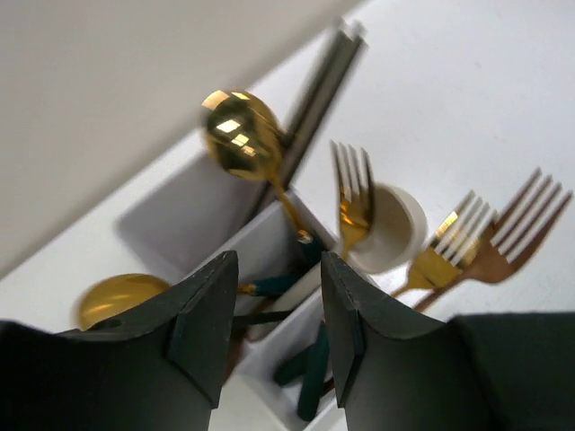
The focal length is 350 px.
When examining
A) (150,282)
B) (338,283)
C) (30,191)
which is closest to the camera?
(338,283)

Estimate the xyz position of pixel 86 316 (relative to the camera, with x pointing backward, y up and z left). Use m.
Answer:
(-0.160, -0.044, 0.093)

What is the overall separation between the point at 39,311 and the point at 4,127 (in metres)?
0.17

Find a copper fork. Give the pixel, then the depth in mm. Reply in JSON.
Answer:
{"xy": [517, 225], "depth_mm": 169}

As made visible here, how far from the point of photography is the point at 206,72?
36.9cm

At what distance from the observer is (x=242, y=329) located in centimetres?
21.7

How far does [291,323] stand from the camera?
20.3cm

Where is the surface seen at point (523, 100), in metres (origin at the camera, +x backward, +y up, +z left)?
(-0.341, 0.118, -0.229)

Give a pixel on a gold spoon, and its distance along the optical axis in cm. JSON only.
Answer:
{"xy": [238, 130], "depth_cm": 17.1}

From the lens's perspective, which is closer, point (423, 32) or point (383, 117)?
point (383, 117)

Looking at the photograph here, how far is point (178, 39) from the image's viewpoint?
32.4 cm

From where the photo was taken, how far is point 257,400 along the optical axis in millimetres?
191

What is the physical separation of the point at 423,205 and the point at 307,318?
0.529ft

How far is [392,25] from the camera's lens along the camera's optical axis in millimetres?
414

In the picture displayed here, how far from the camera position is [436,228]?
30.1 centimetres

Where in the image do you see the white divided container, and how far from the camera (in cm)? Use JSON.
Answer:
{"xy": [181, 216], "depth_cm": 22.3}

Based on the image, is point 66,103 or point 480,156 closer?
point 66,103

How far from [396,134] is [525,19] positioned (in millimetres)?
210

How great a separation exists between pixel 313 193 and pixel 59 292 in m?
0.26

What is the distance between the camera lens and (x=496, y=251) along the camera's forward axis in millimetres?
176
